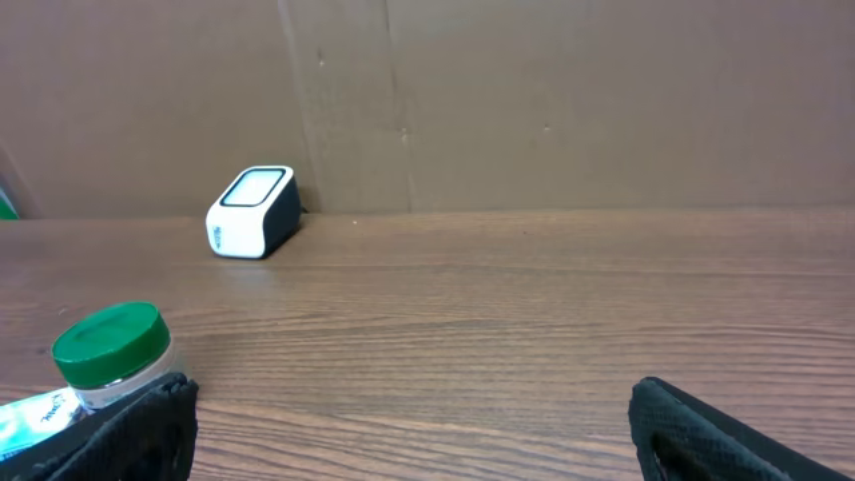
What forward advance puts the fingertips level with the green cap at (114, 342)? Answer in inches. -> 6.4 in
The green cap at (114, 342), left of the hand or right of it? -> left
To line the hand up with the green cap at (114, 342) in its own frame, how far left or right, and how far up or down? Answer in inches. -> 8.3 in to the left, then 4.5 in down
